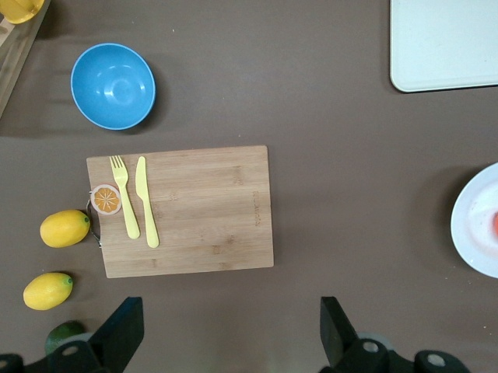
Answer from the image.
<question>Which way should you move, and how far in each direction, so you point directly at the cutting board near (210, 193), in centimeters? Just the number. Count right and down as positive.</question>
<answer>-7, -2</answer>
<question>The cutting board near (210, 193): how far in front of the fingers, along the direction the hand points, in centimeters? Just the number.</question>
<answer>40</answer>
